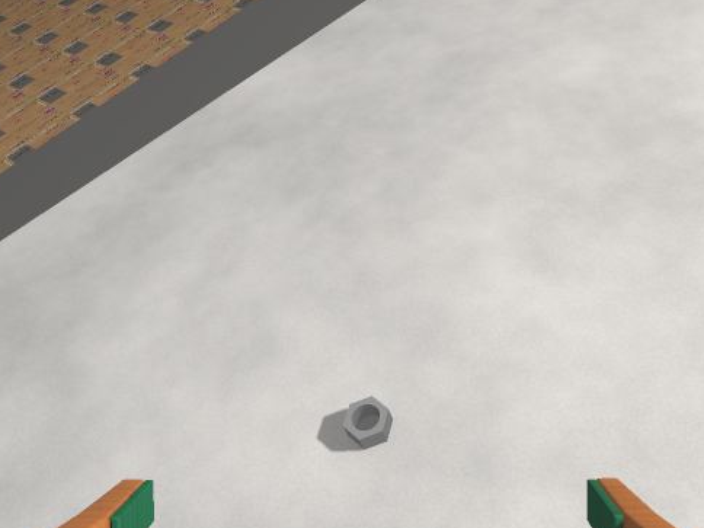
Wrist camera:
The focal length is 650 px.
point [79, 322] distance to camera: 0.27 m
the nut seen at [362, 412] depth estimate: 0.20 m
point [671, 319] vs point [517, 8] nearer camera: point [671, 319]
